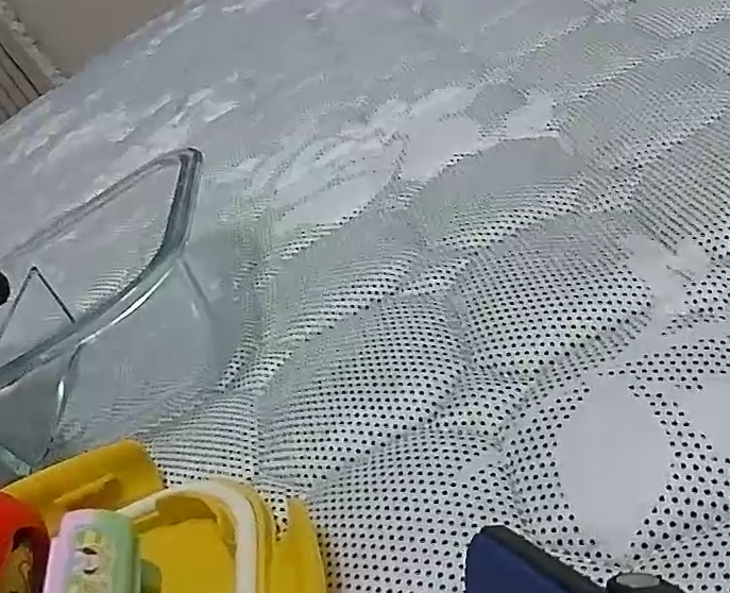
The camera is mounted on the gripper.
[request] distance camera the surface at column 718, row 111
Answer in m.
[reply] about 0.273 m
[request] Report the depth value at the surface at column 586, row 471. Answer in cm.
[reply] about 18.3 cm
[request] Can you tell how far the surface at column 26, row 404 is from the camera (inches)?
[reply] about 12.0 in
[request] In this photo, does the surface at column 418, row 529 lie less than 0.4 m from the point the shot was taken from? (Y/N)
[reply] Y
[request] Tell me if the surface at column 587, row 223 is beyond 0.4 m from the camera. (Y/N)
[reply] N
